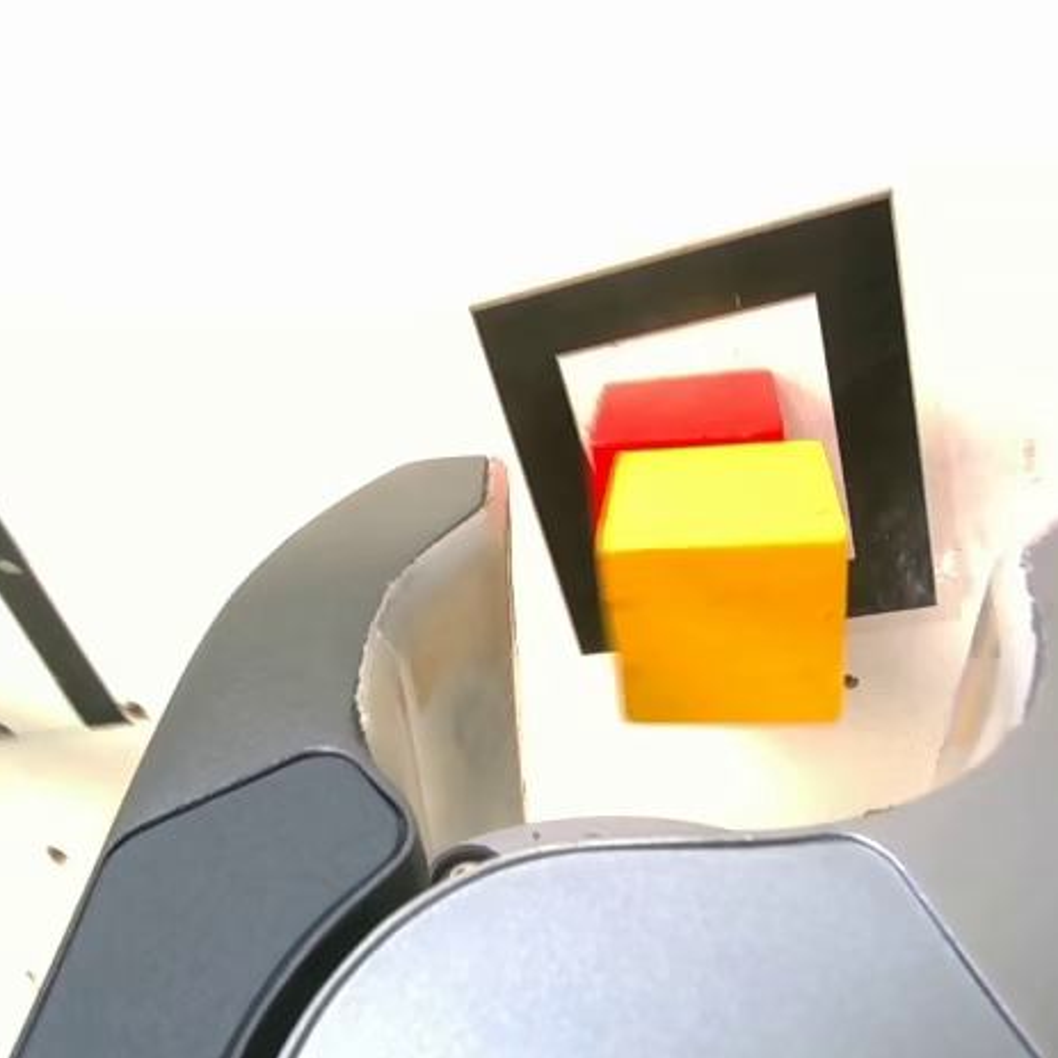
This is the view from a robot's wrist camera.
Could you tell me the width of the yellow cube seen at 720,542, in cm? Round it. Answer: 4 cm, roughly.
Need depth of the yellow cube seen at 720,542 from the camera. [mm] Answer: Somewhere near 149 mm.
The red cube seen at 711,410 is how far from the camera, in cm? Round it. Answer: Depth: 20 cm.
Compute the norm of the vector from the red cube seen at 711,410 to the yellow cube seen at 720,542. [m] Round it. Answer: ~0.06 m
